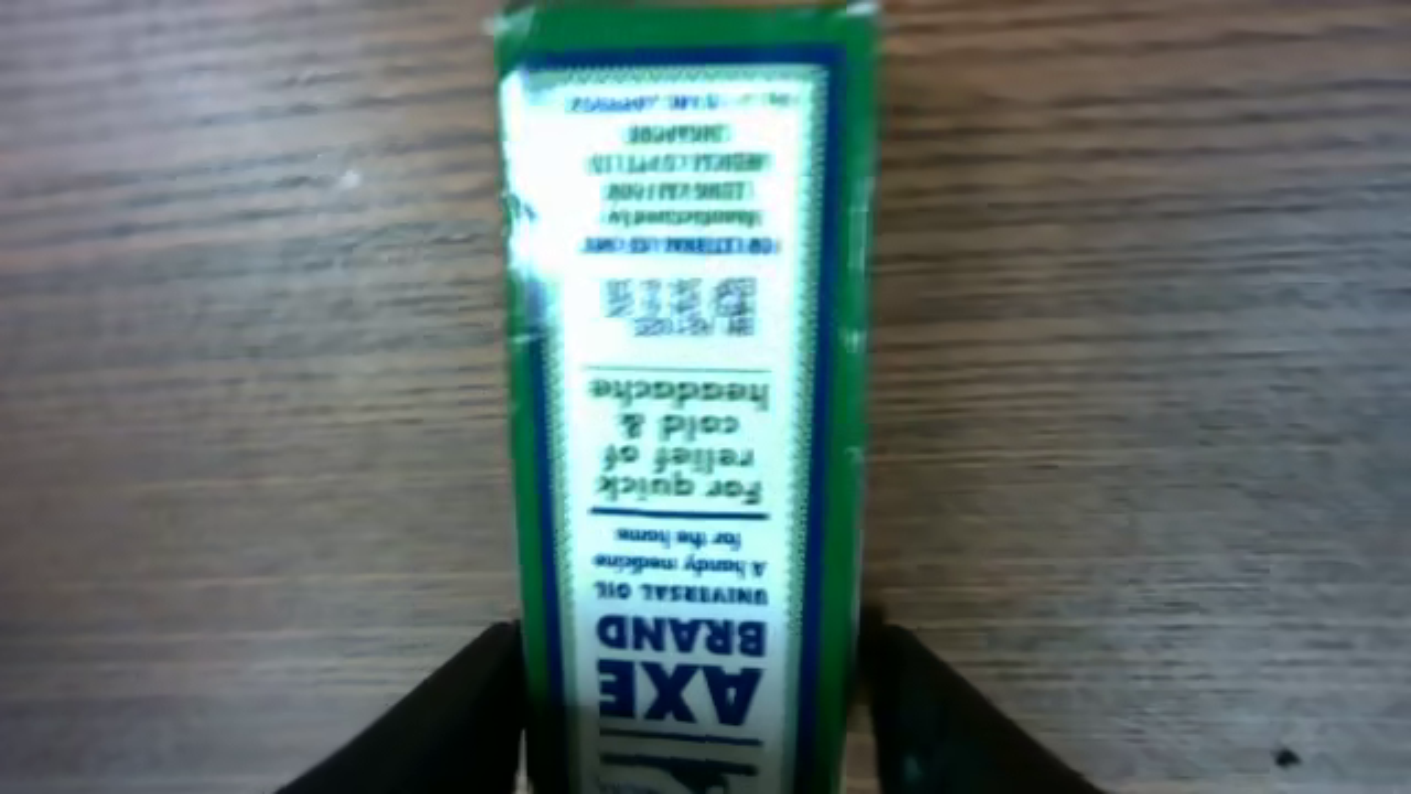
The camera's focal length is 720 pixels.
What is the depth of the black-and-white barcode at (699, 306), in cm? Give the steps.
True span ≈ 1.4 cm
Endpoints: (602, 306), (755, 306)
Span in pixels = 755 - 602 = 153 px
Distance = focal length × true span / span in pixels = 720 × 1.4 / 153 = 6.6 cm
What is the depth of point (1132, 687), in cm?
9.5
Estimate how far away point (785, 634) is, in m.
0.07
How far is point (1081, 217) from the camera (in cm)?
8.3
